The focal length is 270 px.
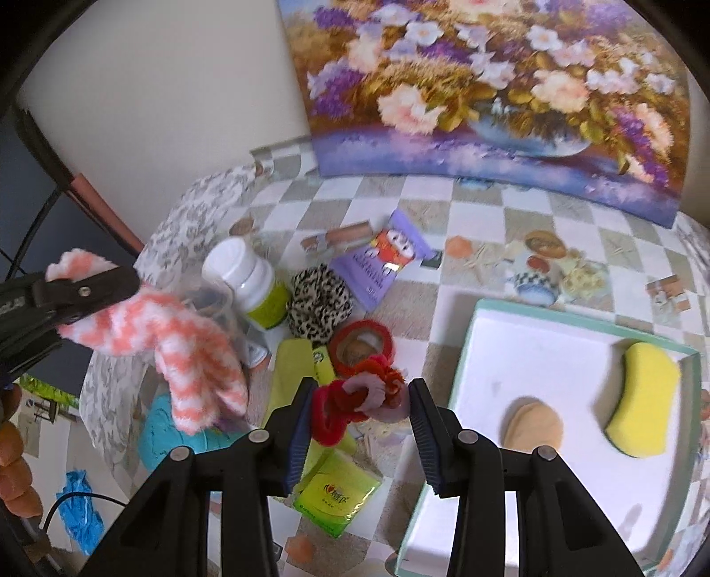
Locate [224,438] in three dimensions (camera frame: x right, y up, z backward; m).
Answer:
(-0.113, -0.105, -0.191)

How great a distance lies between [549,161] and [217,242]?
511mm

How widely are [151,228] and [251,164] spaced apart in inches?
34.68

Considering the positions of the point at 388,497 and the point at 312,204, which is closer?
the point at 388,497

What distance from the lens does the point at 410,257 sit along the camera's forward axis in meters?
0.25

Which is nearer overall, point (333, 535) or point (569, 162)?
point (333, 535)

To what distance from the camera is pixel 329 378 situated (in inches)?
8.76

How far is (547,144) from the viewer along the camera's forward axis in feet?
0.76

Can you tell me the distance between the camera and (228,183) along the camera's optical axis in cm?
50.6

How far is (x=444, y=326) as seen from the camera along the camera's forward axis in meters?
0.24

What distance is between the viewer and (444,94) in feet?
0.79

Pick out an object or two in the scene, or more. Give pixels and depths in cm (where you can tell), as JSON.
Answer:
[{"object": "floral painting", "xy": [488, 89]}, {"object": "white-capped bottle", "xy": [249, 279], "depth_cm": 21.8}, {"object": "leopard scrunchie", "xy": [317, 304], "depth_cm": 25.5}, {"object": "yellow sponge", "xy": [643, 404]}]

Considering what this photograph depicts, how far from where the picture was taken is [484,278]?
24.8 cm

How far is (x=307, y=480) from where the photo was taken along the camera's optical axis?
0.20 m

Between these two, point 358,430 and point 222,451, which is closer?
point 222,451

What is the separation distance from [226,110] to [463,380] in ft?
2.10

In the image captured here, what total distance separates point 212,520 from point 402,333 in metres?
0.29

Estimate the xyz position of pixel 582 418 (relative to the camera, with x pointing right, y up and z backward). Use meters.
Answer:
(0.190, -0.090, -0.161)
